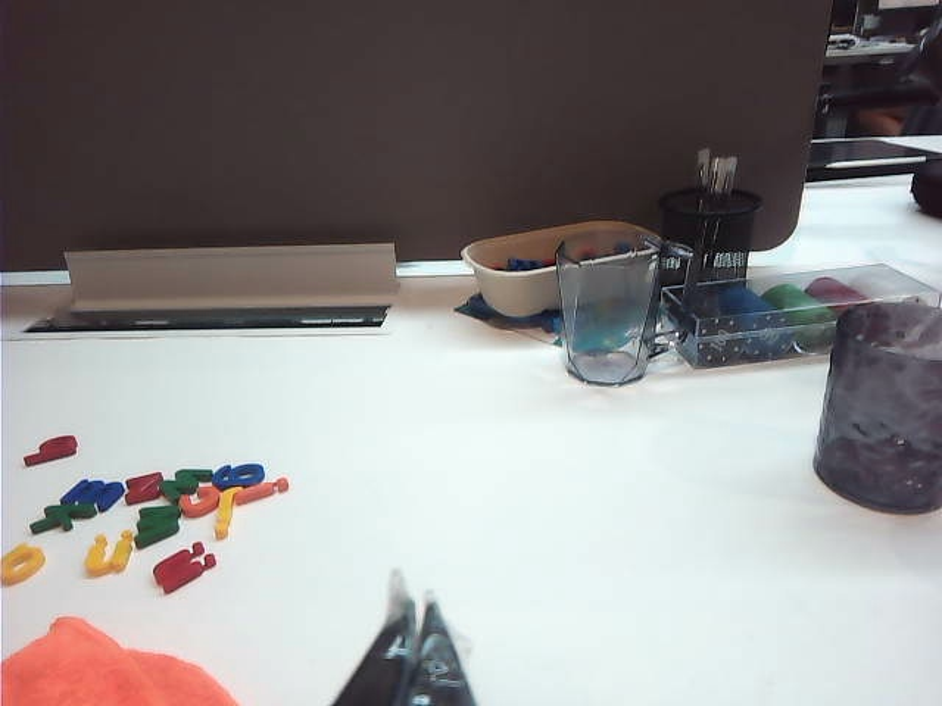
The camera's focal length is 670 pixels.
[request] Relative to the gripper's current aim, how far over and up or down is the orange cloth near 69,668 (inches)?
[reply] 6.5 in to the left / 7.1 in down.
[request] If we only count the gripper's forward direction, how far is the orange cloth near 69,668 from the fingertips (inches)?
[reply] 4.1 in.
